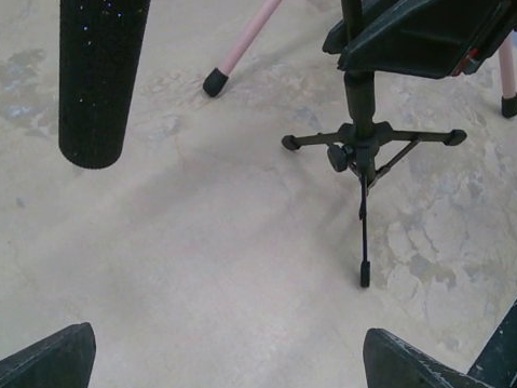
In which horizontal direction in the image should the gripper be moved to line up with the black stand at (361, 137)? right
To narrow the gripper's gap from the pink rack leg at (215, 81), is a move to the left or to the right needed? left
